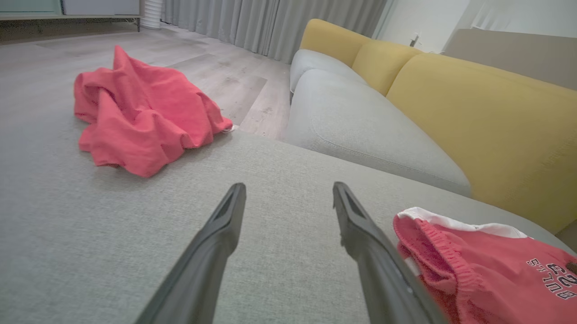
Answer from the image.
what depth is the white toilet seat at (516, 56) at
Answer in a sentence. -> The camera can't see the white toilet seat from here.
how much behind the point at (487, 275) is the point at (303, 156)
Answer in a sentence. -> The point at (303, 156) sits deeper in the scene than the point at (487, 275), by 19.1 cm.
What depth does the camera see the point at (505, 202) at? Answer in a sentence. -> From the viewpoint of this photo, the point at (505, 202) is 63.6 cm away.
